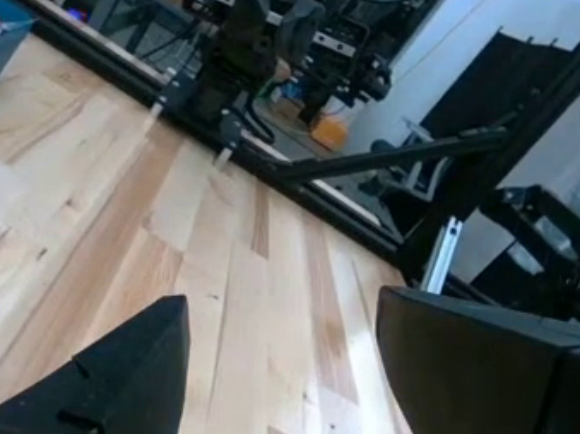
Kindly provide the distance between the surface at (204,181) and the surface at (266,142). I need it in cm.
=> 16.9 cm
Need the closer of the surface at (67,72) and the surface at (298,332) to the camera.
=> The surface at (298,332)
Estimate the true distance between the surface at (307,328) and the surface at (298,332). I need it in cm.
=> 1.7 cm
